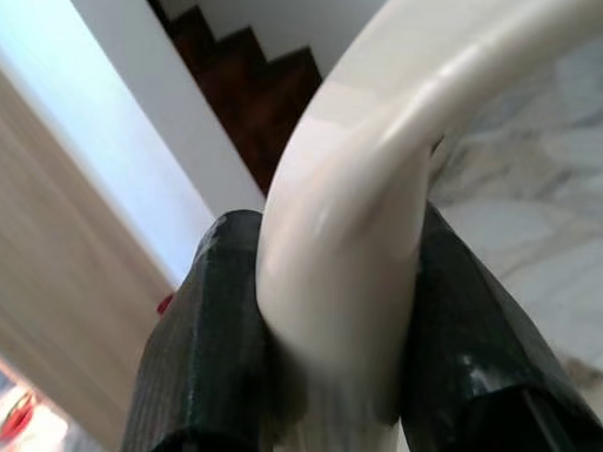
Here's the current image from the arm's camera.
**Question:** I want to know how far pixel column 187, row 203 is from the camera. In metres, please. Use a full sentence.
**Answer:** Pixel column 187, row 203 sits 0.970 metres from the camera.

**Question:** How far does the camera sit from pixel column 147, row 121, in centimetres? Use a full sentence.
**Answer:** In this image, the depth of pixel column 147, row 121 is roughly 86.7 centimetres.

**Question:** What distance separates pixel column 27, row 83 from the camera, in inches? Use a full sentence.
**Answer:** From where the picture was taken, pixel column 27, row 83 is about 39.7 inches away.

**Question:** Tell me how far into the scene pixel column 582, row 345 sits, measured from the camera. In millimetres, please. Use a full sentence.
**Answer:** The z-distance from the camera to pixel column 582, row 345 is 890 millimetres.

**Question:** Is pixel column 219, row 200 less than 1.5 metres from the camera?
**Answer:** yep

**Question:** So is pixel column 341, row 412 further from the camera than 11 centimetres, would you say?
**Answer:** nope

